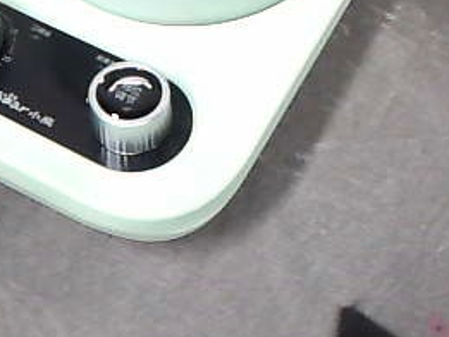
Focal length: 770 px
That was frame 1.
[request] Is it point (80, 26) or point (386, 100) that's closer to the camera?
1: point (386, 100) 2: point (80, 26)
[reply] 2
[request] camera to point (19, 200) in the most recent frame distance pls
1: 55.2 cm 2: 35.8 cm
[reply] 2
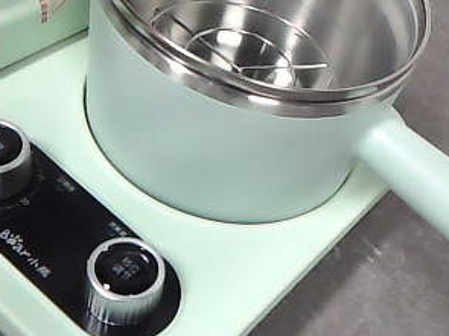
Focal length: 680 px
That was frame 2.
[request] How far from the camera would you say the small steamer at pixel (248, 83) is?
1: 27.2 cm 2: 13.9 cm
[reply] 1
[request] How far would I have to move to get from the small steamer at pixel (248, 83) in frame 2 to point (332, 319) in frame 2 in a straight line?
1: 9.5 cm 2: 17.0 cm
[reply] 2
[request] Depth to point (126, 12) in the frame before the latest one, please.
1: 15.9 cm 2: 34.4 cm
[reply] 2
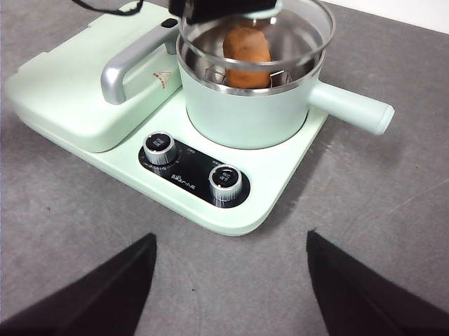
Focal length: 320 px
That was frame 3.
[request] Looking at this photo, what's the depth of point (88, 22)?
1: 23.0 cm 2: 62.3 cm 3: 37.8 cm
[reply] 2
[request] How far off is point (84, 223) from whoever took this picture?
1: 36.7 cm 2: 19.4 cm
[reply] 1
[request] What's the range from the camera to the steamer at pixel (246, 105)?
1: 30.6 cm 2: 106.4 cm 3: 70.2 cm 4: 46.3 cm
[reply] 1
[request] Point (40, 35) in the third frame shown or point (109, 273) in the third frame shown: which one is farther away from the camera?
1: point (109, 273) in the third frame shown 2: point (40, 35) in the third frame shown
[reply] 2
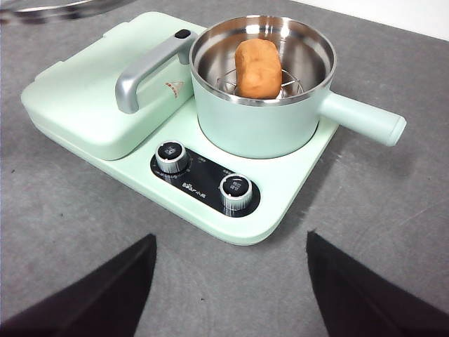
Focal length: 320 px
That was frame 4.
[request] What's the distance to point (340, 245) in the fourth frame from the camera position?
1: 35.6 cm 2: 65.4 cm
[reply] 1
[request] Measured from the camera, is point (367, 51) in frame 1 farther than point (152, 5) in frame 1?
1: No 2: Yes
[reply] 2
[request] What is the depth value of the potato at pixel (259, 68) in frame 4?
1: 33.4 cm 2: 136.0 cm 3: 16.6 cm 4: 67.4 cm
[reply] 1
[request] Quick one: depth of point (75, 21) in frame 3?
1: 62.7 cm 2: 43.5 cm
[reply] 1
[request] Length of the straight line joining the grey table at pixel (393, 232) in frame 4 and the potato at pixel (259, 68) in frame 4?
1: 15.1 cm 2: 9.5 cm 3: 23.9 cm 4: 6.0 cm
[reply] 3
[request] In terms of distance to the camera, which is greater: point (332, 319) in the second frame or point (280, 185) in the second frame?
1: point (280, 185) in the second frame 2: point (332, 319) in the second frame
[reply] 2
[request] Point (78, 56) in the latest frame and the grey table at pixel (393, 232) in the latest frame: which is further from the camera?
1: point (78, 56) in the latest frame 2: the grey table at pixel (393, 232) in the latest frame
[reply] 1
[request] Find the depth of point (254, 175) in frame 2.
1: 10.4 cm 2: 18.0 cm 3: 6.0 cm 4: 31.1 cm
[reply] 4
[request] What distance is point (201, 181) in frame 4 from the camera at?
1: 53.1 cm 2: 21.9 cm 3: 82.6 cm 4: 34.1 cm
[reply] 4
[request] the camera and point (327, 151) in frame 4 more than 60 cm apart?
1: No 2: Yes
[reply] 1
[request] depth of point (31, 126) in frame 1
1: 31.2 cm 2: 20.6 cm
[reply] 1
